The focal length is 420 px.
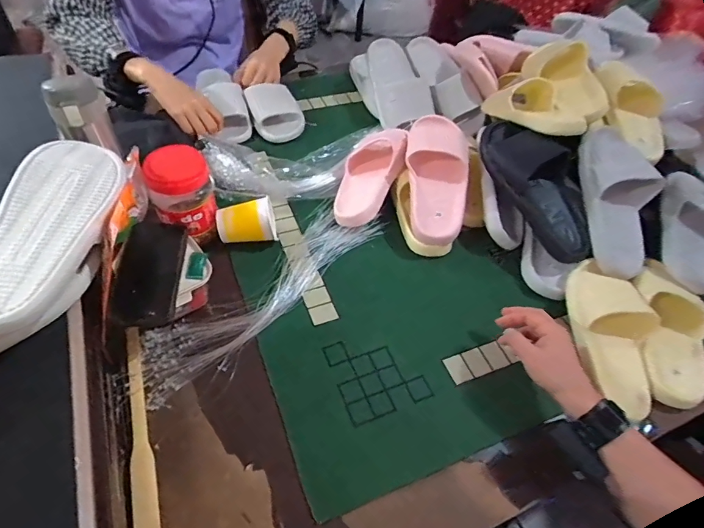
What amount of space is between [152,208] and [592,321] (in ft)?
2.198

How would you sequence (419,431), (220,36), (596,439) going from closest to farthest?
1. (596,439)
2. (419,431)
3. (220,36)

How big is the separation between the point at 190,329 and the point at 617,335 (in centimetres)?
61.1

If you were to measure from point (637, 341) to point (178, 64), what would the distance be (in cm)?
109.6

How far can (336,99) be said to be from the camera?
97.2 centimetres

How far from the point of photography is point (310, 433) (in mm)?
525

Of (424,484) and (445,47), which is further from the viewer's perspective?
(445,47)

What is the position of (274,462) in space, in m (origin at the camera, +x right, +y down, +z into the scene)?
(-0.091, 0.234, 0.499)

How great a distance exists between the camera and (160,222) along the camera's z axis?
638 millimetres

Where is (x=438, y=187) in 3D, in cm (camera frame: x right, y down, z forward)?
(14.6, -13.0, 72.1)

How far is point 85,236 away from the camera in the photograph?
0.453 metres

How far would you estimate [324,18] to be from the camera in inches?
97.90

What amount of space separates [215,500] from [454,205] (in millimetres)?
537

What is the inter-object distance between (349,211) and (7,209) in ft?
1.459

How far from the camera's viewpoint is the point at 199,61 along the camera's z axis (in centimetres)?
103.1

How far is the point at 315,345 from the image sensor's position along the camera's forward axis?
1.948 feet

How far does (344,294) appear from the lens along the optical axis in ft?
2.123

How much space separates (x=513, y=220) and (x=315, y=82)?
56.7 cm

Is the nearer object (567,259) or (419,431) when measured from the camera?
(419,431)

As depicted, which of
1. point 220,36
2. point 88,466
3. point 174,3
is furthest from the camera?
point 220,36

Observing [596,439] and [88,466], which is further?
[596,439]

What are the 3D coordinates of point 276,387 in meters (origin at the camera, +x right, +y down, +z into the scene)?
(-0.098, 0.160, 0.550)

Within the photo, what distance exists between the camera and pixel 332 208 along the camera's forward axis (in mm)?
743
